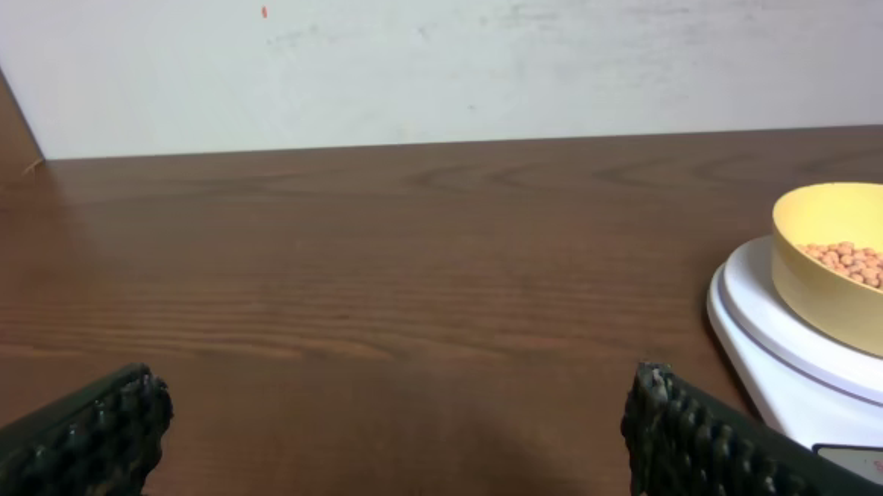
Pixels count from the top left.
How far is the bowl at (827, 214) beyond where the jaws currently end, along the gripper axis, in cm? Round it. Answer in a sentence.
Depth-wise, along the approach, the bowl at (827, 214) lies in front of the fingers by 20 centimetres.
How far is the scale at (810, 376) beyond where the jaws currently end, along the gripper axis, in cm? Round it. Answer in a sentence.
Depth-wise, along the approach, the scale at (810, 376) lies in front of the fingers by 12 centimetres.
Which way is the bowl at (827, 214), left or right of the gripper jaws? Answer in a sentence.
Horizontally, the bowl at (827, 214) is offset from the gripper to the right.
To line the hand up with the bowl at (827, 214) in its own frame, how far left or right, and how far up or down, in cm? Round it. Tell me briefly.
Go 26 centimetres right and 5 centimetres down.
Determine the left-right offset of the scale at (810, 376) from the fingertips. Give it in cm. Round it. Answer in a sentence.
The lateral move that lines the hand up with the scale at (810, 376) is 21 centimetres right.
